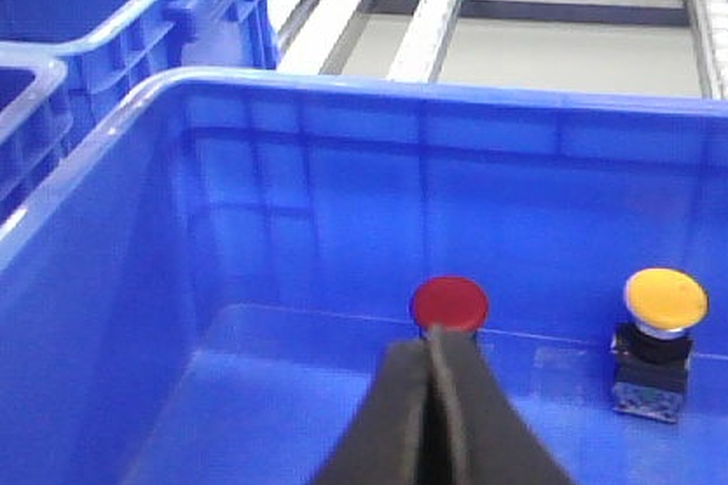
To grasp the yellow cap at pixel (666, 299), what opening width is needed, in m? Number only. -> 0.037
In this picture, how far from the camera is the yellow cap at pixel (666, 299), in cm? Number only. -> 40.2
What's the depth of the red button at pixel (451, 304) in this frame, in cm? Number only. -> 40.8
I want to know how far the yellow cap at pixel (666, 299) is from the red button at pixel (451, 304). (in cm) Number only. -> 10.1
